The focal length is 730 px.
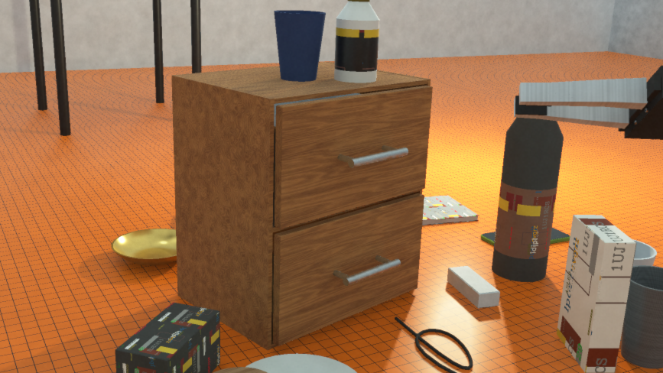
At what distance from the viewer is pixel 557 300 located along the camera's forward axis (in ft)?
3.669

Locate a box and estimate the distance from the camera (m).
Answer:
(595, 292), 0.890 m

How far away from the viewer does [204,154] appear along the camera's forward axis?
3.175 feet

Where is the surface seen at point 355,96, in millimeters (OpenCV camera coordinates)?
(30, -114, 932)

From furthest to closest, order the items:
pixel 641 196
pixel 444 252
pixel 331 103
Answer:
pixel 641 196
pixel 444 252
pixel 331 103

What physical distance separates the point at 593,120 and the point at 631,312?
0.333m

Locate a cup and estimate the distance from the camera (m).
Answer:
[650, 317], 0.907 m

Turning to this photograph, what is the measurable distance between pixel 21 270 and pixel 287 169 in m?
0.538

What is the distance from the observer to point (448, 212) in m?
1.464

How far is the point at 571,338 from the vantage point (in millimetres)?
959

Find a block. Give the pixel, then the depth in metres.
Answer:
(473,287), 1.094 metres

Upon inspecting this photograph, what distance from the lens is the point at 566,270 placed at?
0.981 meters

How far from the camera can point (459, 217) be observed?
1.441 meters

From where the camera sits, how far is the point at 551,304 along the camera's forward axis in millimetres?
1102

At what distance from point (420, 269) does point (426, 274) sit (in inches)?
0.76

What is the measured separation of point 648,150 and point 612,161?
0.705 ft

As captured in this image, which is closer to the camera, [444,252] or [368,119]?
[368,119]

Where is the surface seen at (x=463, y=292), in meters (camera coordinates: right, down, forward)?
(0.202, 0.161, 1.117)

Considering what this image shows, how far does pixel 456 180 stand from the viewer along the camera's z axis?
1.732m

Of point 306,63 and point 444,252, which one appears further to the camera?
point 444,252

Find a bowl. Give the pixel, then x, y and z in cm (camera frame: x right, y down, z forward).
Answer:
(147, 246), at (-31.4, 10.2, 125.3)
